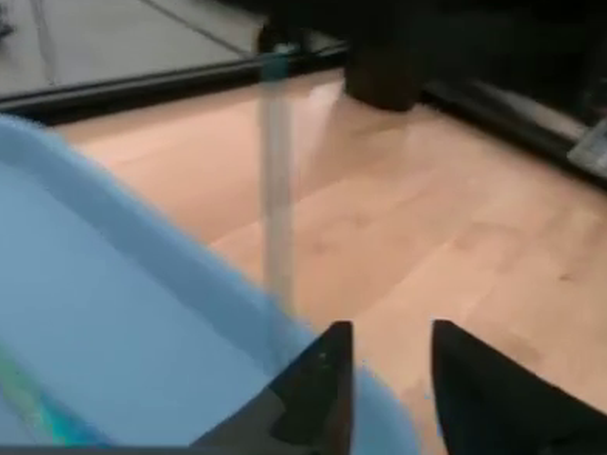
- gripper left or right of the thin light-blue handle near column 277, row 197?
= right
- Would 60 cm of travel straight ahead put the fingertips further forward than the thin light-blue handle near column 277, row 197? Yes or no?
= Yes.
